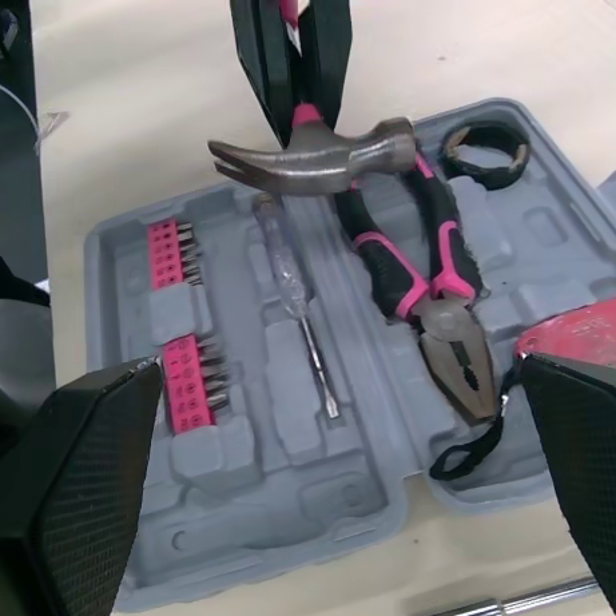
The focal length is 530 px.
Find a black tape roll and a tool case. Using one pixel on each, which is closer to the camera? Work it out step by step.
Black tape roll: at (493, 134), depth ≈ 27.5 cm
Tool case: at (270, 491), depth ≈ 21.2 cm
Depths: 21.2 < 27.5
Closer: tool case
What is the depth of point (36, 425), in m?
0.067
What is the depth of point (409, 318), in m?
0.224
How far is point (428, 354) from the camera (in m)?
0.214
